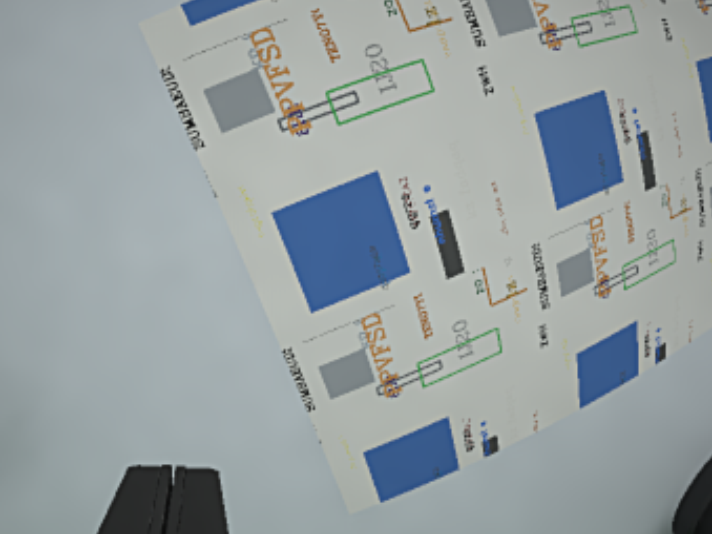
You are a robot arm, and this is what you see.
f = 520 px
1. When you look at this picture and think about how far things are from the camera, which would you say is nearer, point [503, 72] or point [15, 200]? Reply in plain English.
Point [15, 200] sits closer.
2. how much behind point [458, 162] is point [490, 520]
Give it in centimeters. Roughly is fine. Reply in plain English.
Point [490, 520] is 6 cm farther back.
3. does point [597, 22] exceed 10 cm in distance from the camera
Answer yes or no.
Yes
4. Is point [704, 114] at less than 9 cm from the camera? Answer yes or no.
No
